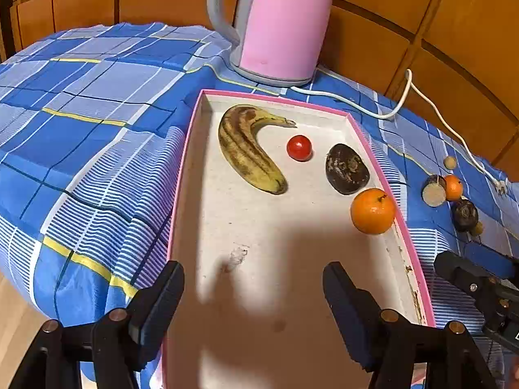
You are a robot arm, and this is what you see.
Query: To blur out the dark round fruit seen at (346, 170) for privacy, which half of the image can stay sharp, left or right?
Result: left
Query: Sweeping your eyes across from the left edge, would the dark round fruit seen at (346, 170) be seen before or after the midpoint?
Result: after
